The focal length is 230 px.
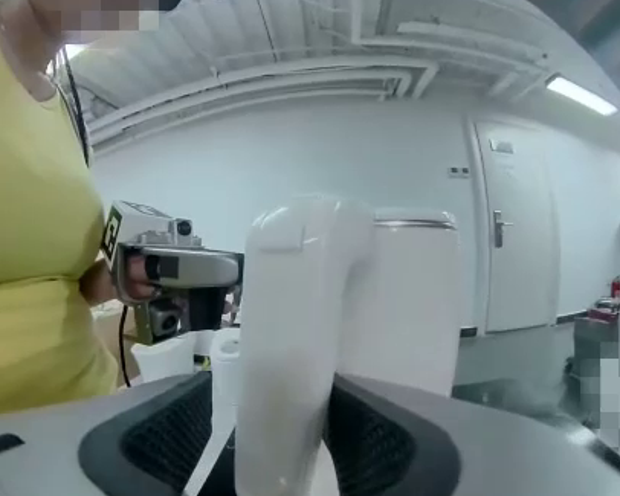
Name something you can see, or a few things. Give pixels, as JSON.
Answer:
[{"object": "handle", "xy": [293, 356]}]

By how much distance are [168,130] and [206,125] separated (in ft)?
1.729

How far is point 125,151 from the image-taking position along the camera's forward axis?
7.628 ft

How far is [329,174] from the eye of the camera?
2102 mm

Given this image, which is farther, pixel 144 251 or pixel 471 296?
pixel 471 296

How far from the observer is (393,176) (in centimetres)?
204.7

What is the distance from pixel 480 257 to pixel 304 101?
2.189m

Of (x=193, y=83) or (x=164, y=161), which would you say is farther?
(x=164, y=161)

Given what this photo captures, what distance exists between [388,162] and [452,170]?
607 mm

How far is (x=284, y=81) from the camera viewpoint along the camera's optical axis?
1.807m

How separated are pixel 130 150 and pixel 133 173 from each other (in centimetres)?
33.7

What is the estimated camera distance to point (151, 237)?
189 mm

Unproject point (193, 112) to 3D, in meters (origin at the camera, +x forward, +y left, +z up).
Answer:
(2.134, 1.201, 1.509)

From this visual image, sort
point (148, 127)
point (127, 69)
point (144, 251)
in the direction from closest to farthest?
point (144, 251)
point (127, 69)
point (148, 127)

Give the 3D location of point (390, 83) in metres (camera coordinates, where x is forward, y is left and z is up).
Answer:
(1.892, -0.767, 1.488)

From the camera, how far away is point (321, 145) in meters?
2.110

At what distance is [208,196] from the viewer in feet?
7.269

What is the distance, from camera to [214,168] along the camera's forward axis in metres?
2.210
